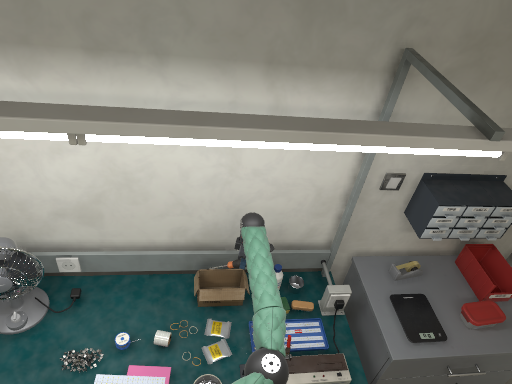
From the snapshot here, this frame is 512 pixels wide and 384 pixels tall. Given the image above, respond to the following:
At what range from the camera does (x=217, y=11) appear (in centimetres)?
108.3

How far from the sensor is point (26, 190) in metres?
1.393

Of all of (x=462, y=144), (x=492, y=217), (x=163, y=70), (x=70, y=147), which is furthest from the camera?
(x=492, y=217)

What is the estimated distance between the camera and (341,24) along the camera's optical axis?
3.767 ft

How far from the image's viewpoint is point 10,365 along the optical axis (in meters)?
1.379

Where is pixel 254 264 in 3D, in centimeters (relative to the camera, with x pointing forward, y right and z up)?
(124.0, -0.5, -22.7)

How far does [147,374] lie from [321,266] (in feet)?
2.804

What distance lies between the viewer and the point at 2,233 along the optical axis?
1.510 m

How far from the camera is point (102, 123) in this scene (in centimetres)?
71.6

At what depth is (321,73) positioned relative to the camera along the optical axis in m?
1.241

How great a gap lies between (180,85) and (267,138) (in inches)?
21.42

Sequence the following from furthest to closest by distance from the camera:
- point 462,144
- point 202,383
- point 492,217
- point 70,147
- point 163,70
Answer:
1. point 492,217
2. point 202,383
3. point 70,147
4. point 163,70
5. point 462,144

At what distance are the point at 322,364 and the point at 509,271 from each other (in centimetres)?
96.5

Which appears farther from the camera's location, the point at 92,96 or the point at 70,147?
the point at 70,147

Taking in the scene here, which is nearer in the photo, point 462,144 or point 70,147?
point 462,144

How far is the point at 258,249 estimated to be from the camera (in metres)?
1.272

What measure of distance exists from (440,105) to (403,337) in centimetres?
89.3

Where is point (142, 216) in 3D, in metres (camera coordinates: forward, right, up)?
(1.542, -0.443, -0.096)

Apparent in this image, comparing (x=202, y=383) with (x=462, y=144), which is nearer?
(x=462, y=144)

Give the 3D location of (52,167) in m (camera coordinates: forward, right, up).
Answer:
(1.345, -0.692, 0.083)

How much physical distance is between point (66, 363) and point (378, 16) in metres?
1.539

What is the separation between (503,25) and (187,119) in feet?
3.496

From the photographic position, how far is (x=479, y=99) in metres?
1.378
